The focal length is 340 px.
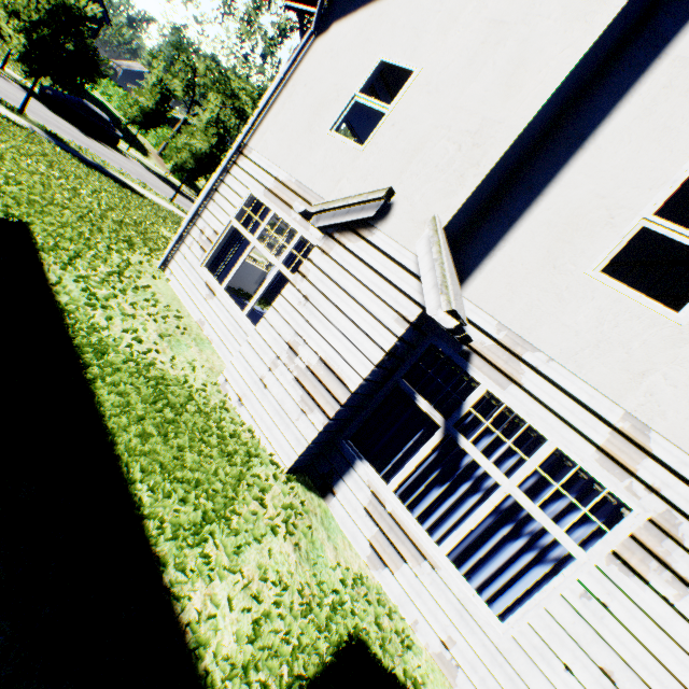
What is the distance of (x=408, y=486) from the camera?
4.77 metres

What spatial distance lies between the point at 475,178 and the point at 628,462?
3.52m

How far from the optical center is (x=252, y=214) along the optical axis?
6969 mm

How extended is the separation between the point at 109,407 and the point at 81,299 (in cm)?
228

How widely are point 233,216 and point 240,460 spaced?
5.22 metres

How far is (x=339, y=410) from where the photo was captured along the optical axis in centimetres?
456

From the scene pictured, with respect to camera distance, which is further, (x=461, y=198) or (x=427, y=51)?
(x=427, y=51)

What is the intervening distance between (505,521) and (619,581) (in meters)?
1.13

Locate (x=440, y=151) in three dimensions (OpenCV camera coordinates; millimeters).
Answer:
(1253, -2513, 4480)

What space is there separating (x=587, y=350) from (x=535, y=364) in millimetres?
529

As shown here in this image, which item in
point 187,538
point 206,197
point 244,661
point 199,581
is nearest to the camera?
point 244,661

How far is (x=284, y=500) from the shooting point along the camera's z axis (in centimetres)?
429

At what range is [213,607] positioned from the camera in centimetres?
273

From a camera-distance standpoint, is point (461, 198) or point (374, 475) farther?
point (374, 475)

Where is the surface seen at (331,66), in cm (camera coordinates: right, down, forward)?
(-26, -537, 665)

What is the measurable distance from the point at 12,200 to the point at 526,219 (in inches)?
340

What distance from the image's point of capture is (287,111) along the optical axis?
23.0 ft

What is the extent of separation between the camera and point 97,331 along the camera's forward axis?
4.66m

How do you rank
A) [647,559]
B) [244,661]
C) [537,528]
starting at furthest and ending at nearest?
1. [537,528]
2. [647,559]
3. [244,661]

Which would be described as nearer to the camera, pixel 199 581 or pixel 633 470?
pixel 199 581

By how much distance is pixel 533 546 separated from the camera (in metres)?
4.03

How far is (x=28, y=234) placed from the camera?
5.50 meters

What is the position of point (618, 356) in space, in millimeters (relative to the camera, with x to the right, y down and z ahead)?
(2920, 132, 3672)
